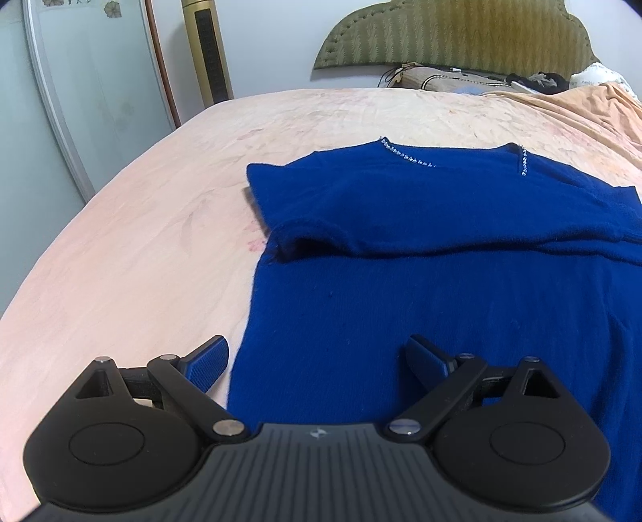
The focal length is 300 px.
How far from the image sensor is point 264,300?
18.9 centimetres

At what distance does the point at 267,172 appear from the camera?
27.3cm

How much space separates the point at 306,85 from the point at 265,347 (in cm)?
141.5

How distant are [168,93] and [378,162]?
138.8 centimetres

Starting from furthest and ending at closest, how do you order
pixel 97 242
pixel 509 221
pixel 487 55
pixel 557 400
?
1. pixel 487 55
2. pixel 97 242
3. pixel 509 221
4. pixel 557 400

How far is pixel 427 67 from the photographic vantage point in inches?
40.79

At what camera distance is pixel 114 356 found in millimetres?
164

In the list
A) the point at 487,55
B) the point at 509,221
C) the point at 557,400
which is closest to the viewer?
the point at 557,400

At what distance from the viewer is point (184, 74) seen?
3.710ft

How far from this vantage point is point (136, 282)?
0.700 feet

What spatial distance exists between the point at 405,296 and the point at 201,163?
326 mm

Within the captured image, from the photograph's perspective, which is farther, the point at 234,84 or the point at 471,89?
the point at 234,84

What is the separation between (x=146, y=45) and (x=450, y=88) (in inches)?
51.41

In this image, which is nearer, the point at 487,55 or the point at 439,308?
the point at 439,308

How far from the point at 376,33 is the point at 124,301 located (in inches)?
56.86

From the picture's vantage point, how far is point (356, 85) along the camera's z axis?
1.253m

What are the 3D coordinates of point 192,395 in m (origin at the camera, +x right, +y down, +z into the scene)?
(-0.036, 0.036, 0.075)

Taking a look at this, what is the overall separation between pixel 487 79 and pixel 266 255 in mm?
1414

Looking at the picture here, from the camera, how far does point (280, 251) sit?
213 mm

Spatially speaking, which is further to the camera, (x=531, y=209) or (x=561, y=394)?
(x=531, y=209)

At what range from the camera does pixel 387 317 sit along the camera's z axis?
0.559 ft

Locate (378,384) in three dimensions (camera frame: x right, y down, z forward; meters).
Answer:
(0.031, 0.059, 0.143)

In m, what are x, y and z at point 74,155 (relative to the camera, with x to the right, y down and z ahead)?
(-0.704, -0.326, 0.607)
